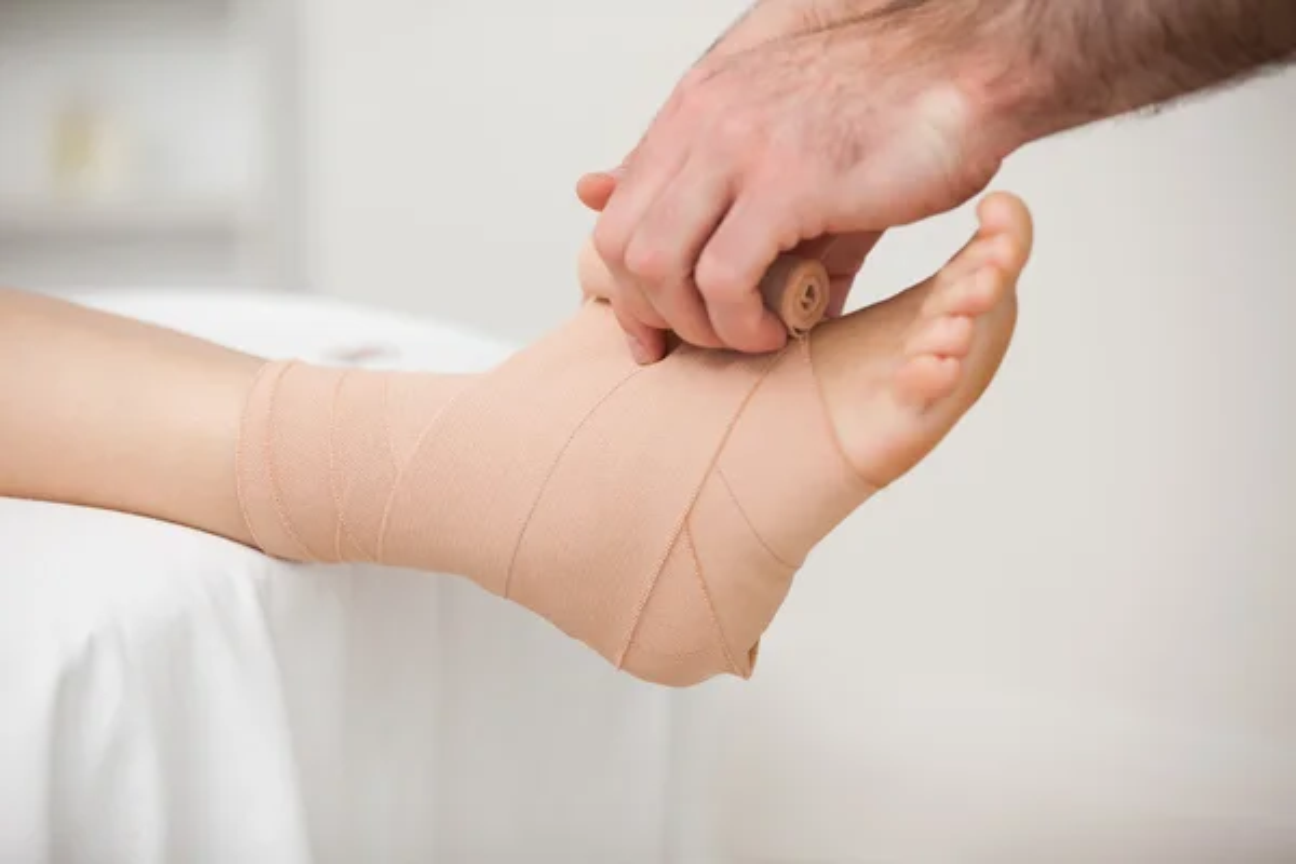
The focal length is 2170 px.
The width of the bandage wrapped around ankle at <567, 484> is 0.109 metres.
